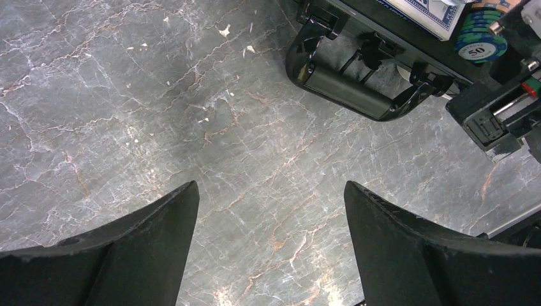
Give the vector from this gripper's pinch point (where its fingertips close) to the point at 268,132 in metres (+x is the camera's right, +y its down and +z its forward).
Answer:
(-0.004, -0.039, 0.114)

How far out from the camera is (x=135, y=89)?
0.221m

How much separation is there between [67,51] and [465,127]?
0.891 ft

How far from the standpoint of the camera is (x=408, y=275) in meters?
0.079

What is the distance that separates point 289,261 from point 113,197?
0.188 meters

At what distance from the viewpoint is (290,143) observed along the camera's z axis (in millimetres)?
272

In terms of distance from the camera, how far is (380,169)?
31.2 cm

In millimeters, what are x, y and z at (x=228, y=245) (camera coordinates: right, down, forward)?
(-47, 92, 279)

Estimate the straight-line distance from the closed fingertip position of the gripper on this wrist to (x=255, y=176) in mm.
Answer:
122

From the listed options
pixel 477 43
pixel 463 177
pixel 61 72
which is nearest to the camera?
pixel 61 72

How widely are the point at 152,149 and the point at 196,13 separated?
118mm

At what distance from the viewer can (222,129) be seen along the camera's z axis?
0.249m

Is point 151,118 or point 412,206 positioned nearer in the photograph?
point 151,118

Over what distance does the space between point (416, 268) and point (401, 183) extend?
0.275 m

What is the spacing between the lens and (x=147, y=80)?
0.222 metres

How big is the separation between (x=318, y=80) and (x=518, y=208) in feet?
1.276

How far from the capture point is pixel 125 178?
23.5 cm

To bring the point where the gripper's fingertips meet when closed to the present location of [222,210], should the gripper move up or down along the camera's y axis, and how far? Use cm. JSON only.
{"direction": "down", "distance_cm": 3.7}

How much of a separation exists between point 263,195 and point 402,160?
16.7 centimetres

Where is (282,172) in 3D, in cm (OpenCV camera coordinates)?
(0.7, 1.9, 27.7)

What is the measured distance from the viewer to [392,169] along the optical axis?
0.317 meters

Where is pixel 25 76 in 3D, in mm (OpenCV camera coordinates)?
(-181, -56, 199)

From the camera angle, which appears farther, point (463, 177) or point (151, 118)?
point (463, 177)

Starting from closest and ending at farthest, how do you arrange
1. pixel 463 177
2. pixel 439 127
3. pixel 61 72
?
pixel 61 72, pixel 439 127, pixel 463 177

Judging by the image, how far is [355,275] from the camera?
1.114ft

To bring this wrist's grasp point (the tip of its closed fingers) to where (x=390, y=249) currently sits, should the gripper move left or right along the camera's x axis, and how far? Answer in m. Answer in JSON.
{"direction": "right", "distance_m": 0.040}
